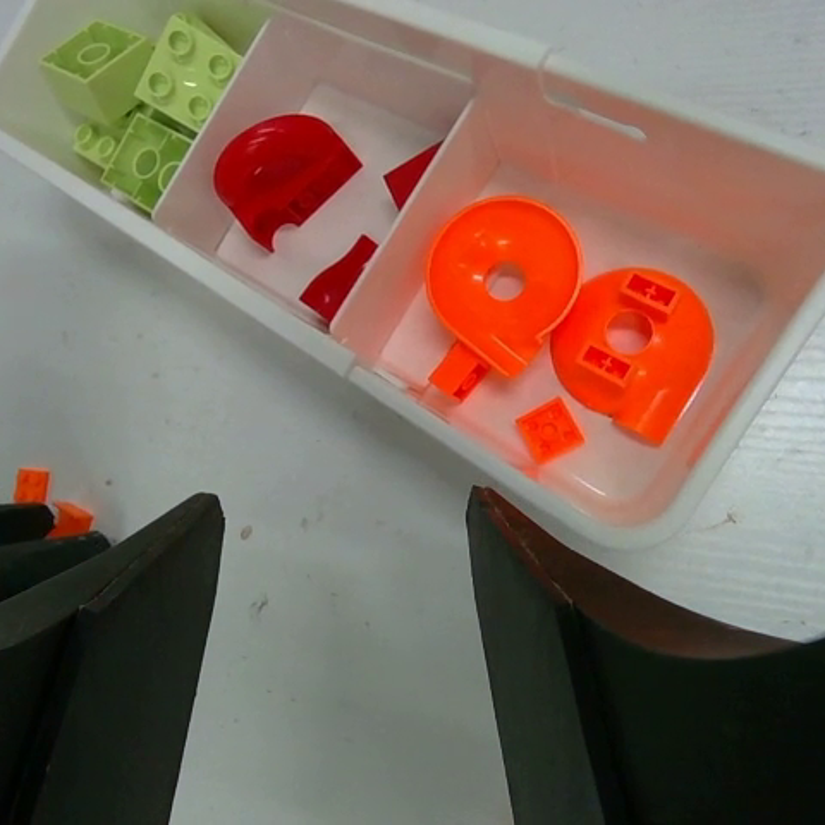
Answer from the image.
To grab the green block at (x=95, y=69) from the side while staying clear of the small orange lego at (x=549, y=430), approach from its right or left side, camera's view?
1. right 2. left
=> 2
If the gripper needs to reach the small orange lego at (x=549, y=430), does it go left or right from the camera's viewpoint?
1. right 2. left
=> 1
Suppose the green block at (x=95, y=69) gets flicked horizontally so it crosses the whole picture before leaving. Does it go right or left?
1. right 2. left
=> 1
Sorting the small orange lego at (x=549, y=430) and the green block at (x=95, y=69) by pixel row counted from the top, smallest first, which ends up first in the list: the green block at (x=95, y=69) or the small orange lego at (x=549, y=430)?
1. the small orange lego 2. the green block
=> 2
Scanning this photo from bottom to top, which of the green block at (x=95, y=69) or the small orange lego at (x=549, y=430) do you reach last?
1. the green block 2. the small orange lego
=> 1
